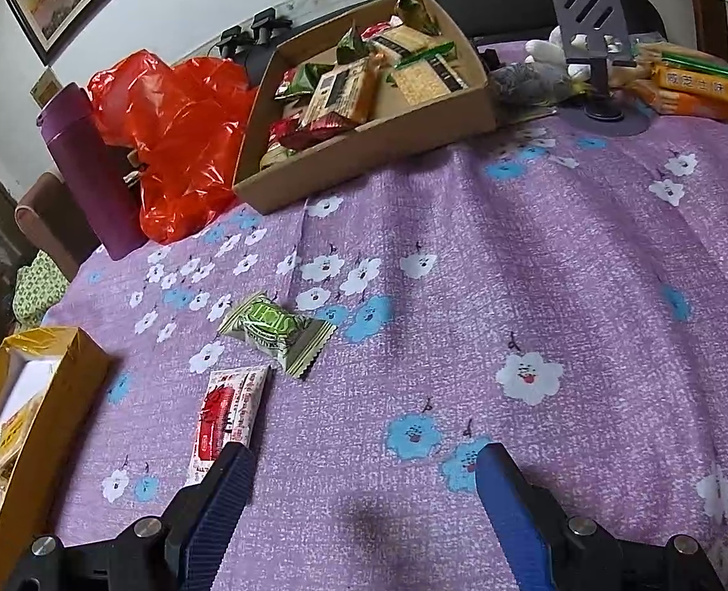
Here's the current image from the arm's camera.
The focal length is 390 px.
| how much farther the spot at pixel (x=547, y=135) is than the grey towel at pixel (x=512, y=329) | grey towel not found |
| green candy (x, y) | (x=276, y=330) |
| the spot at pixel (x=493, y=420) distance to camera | 138 mm |
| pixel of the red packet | (x=226, y=415) |
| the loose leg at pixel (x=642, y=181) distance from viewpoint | not in frame |
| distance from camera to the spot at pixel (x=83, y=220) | 1152 mm |
